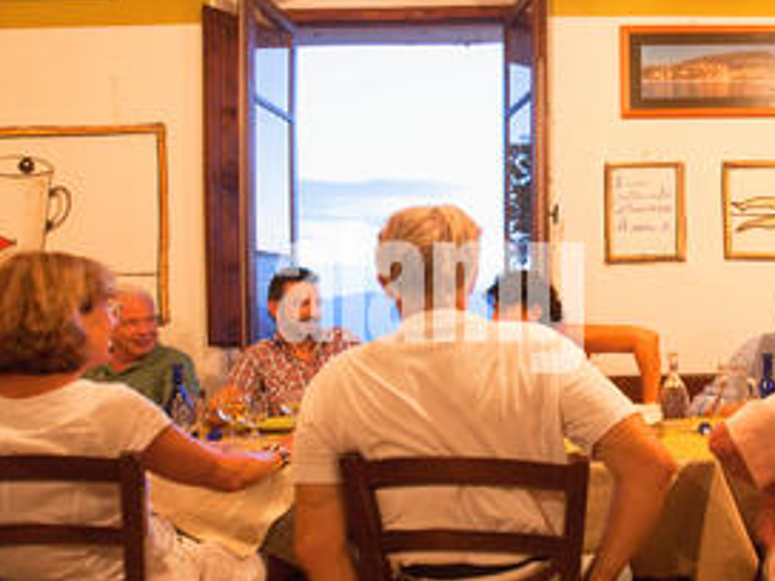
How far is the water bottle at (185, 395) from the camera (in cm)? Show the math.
Edges: (182, 363), (182, 428)
True size ≈ 18.8 cm
Apparent size = 428 − 363 = 65 px
Focal length ≈ 840 px
Distance = focal length × true size ÷ apparent size = 840 × 18.8 ÷ 65 = 243.0 cm
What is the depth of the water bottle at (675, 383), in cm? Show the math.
Edges: (675, 353), (675, 419)
True size ≈ 19.4 cm
Apparent size = 419 − 353 = 66 px
Distance = focal length × true size ÷ apparent size = 840 × 19.4 ÷ 66 = 246.9 cm
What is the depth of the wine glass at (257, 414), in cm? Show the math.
Edges: (256, 392), (262, 435)
True size ≈ 12.5 cm
Apparent size = √((262 − 256)² + (435 − 392)²) = 43 px
Distance = focal length × true size ÷ apparent size = 840 × 12.5 ÷ 43 = 244.2 cm
